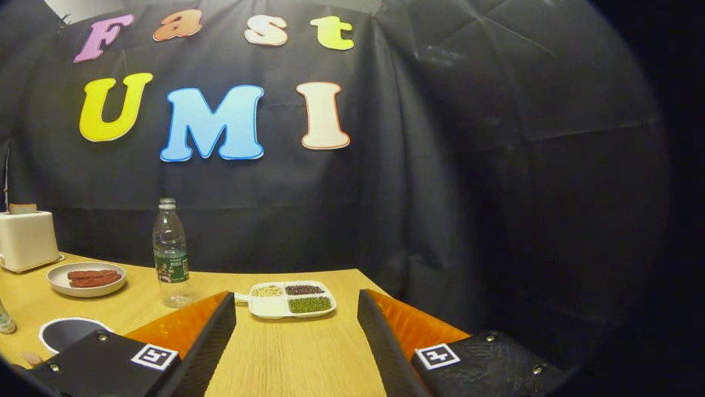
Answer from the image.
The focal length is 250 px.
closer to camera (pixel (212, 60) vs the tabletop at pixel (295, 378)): tabletop at pixel (295, 378)
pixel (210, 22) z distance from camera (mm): 694
